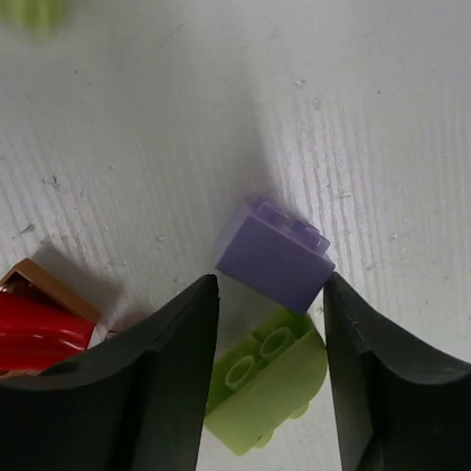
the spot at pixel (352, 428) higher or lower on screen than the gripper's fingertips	lower
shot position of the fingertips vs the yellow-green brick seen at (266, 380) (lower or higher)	higher
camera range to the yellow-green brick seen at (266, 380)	5.3 inches
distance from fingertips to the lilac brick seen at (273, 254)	0.8 inches
